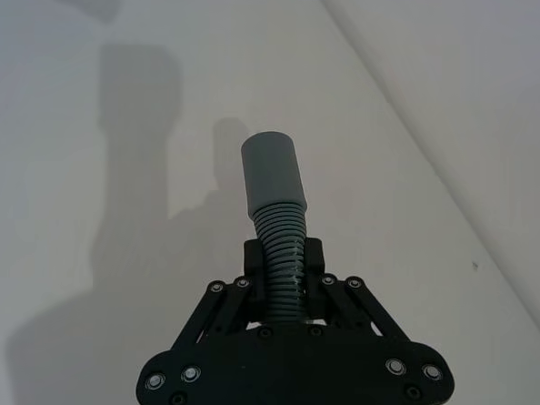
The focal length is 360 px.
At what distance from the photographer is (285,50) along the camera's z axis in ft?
1.018

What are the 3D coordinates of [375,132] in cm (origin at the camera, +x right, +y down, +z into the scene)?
(9.7, -6.5, 33.1)

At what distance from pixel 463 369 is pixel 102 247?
1.050 ft

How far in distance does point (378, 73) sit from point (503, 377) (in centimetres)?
31.9

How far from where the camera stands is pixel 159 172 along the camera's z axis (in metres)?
0.233

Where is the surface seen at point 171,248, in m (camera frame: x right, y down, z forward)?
(-0.063, 0.029, 0.226)

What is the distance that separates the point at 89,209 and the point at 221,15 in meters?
0.188

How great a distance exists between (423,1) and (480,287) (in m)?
0.272

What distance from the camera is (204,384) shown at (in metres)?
0.099

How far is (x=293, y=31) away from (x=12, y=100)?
0.225 metres

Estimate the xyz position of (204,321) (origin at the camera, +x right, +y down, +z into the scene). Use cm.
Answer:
(-2.4, 4.4, 13.0)

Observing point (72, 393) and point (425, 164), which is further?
point (425, 164)

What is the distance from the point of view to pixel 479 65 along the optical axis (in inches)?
11.97

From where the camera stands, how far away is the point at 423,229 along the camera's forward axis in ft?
1.097

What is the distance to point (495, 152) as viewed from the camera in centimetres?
33.8

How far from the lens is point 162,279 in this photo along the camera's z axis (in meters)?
0.219

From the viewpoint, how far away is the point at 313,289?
0.479 ft

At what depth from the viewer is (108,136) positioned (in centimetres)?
22.2

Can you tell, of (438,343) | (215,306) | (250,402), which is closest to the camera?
(250,402)

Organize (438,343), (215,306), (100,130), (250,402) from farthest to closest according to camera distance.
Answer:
(438,343), (100,130), (215,306), (250,402)

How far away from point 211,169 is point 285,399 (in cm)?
18.2

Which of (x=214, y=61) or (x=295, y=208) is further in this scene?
(x=214, y=61)

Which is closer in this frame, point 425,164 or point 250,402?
point 250,402
